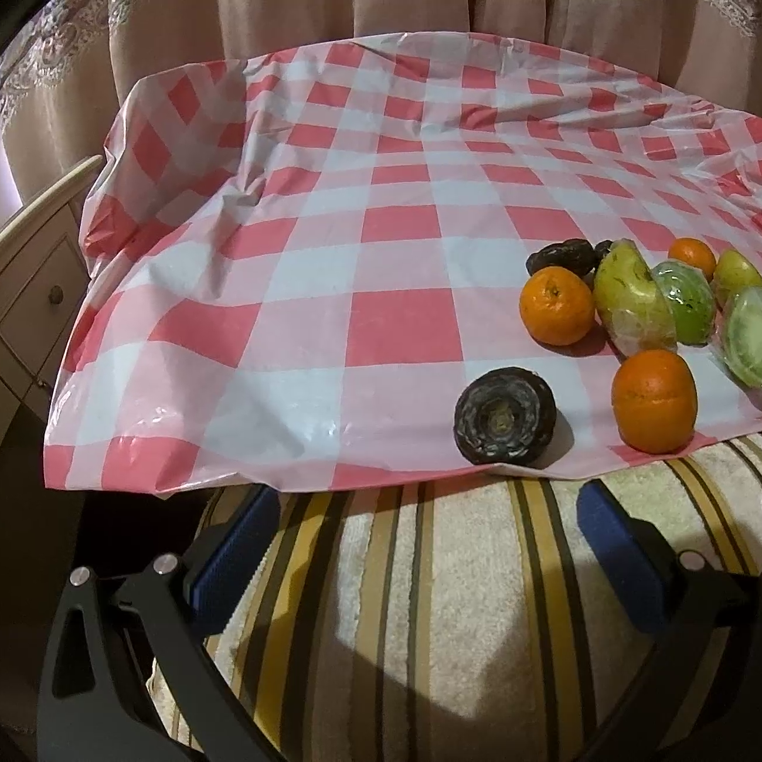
Input: Check whether the width of the dark fruit at <504, 416> is under 7.2 cm. (yes/no)
Output: yes
Input: Say which is nearer to the lens: the orange fruit at <653, 395> or the red-and-white checked plastic cloth.
Output: the orange fruit
Input: Guess how far the green fruit at <634, 310> is from the lens.
Output: 13.4 cm
